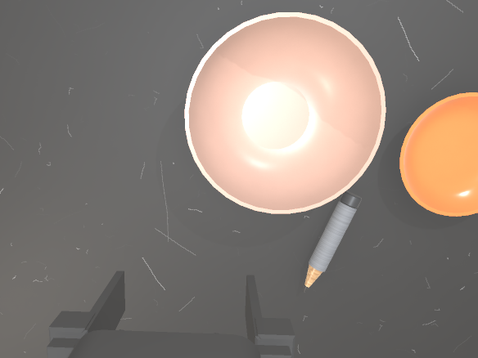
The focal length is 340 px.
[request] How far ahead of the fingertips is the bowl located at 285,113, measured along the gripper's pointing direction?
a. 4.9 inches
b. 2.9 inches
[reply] a
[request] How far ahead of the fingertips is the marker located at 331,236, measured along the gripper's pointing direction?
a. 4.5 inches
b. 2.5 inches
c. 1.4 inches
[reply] a
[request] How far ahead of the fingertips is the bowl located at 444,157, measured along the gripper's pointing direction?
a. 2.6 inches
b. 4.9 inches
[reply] b
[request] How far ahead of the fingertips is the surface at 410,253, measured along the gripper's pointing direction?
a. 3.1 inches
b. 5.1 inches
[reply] b
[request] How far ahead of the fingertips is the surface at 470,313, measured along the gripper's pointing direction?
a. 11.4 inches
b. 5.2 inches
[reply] b
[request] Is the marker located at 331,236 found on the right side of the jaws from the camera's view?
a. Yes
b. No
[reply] a
